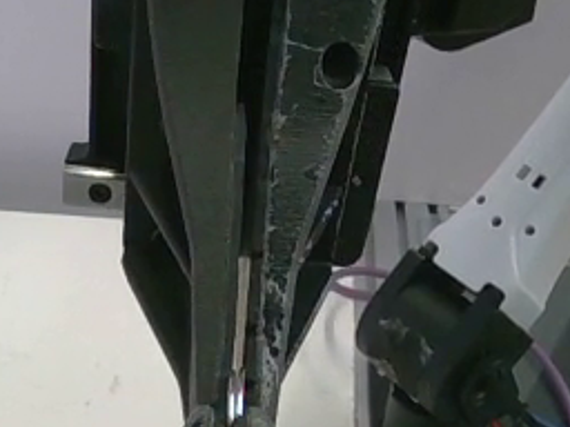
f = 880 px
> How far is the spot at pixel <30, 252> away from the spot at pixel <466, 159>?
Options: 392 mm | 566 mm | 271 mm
392 mm
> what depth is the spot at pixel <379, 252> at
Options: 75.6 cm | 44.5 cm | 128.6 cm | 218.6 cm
75.6 cm
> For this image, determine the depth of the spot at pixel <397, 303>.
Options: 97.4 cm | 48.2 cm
48.2 cm
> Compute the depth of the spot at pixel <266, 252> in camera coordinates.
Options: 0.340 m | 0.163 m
0.163 m
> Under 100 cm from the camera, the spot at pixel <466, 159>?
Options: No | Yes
Yes
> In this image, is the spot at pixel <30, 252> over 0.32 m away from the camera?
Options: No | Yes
Yes
